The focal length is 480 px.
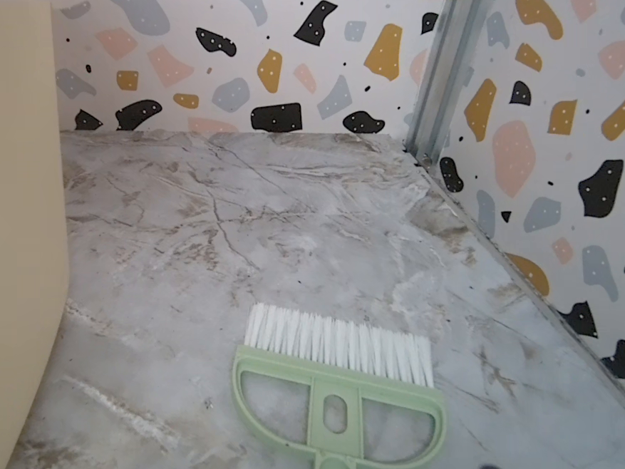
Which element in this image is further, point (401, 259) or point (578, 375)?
point (401, 259)

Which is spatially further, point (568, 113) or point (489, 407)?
point (568, 113)

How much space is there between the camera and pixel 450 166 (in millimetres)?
553

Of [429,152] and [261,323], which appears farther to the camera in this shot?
[429,152]

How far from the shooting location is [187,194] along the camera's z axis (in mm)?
379

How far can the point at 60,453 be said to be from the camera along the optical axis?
0.658 feet

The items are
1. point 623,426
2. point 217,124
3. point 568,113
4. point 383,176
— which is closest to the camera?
point 623,426

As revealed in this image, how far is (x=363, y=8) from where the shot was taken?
48.3 centimetres

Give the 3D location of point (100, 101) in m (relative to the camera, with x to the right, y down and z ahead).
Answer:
(-0.217, -0.126, 0.455)

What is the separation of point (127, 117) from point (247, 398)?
337 mm

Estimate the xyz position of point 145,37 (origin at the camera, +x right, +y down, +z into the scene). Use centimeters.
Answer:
(-16.3, -17.8, 43.7)

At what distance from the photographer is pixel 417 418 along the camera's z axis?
10.15 inches

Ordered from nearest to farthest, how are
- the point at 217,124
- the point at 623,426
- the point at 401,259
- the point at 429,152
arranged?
the point at 623,426 < the point at 401,259 < the point at 217,124 < the point at 429,152

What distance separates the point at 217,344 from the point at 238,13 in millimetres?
316

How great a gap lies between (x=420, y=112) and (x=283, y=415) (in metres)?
0.39

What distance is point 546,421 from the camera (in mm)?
274

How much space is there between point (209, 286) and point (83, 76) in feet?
0.90

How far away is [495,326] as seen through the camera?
32.5 cm

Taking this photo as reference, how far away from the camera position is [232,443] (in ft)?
0.73

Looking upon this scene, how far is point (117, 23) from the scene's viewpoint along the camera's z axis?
0.42 m

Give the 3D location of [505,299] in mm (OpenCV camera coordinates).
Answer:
(124, 40, 349)

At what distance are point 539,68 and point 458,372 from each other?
273 mm

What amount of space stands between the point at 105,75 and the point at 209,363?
320mm
